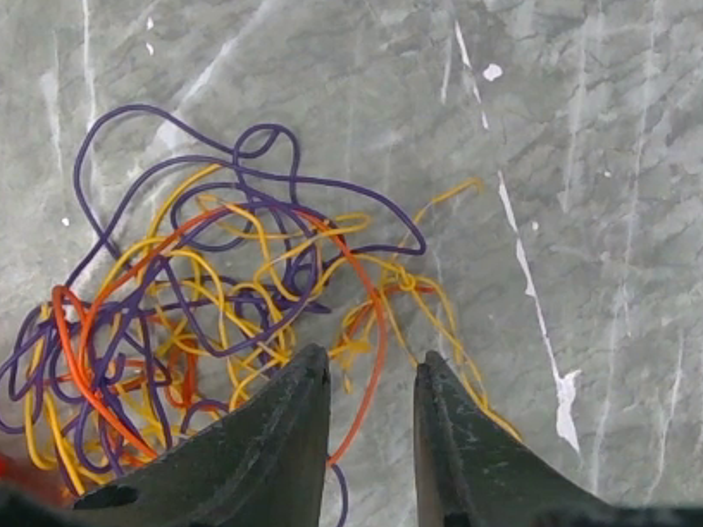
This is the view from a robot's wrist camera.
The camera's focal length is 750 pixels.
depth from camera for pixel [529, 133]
28.5 cm
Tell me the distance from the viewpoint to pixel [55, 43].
26.4 cm
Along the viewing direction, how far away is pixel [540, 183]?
28.6 cm
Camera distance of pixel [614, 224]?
28.9 cm
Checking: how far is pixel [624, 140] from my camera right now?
28.9 cm
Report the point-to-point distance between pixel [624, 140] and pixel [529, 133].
4.0 cm
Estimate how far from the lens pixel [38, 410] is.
25.7 cm
